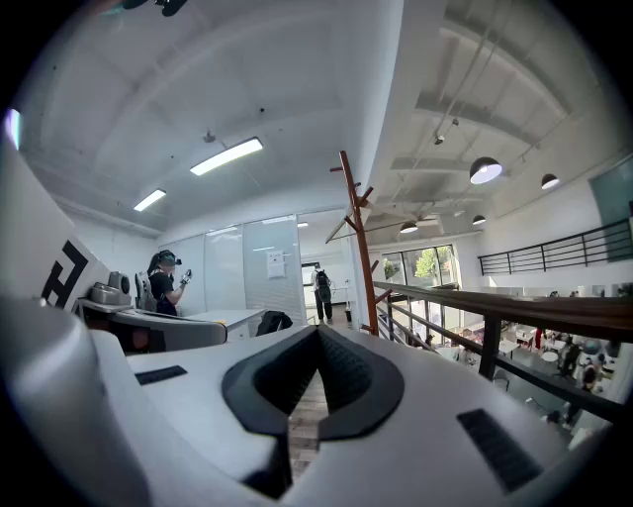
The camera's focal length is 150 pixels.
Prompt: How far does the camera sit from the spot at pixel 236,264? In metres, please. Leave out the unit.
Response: 2.73

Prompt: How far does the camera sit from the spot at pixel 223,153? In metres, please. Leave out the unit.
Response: 1.63

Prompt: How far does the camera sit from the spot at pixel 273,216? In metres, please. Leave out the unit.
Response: 2.76

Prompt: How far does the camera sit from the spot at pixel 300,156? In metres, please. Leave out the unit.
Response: 2.55

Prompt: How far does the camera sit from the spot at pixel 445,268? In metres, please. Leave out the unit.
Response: 4.81

